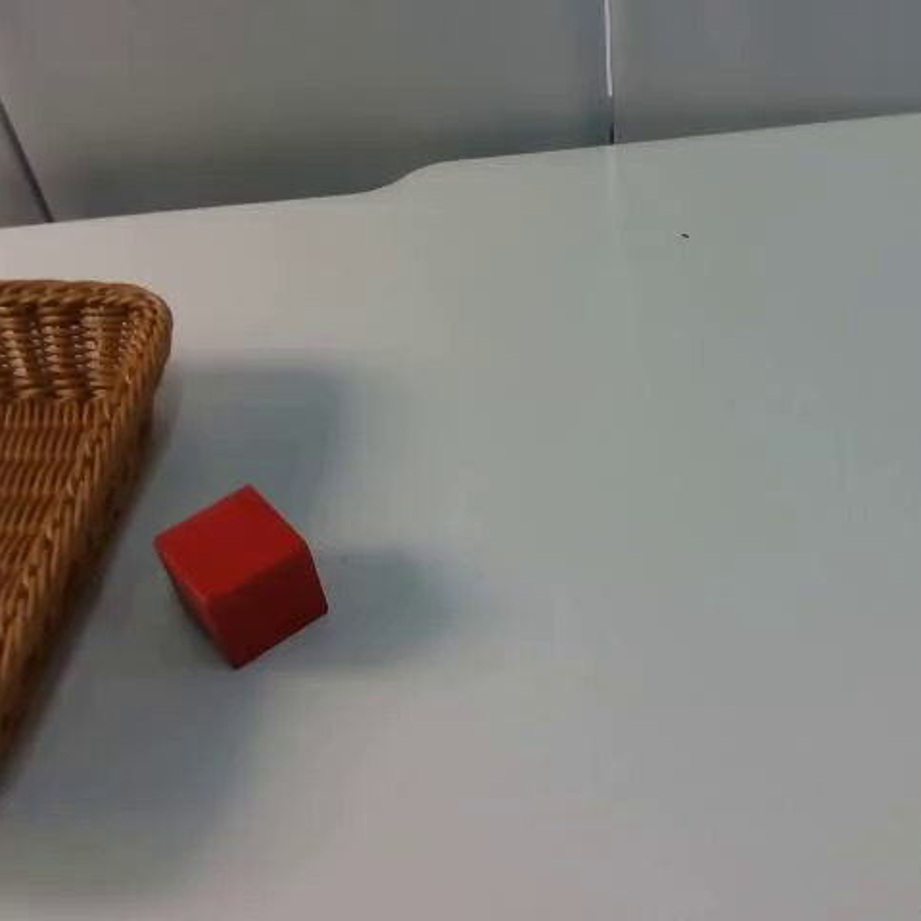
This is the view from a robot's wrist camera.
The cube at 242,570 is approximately 5 cm in width.
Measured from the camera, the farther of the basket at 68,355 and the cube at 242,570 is the basket.
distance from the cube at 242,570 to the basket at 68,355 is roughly 22 cm
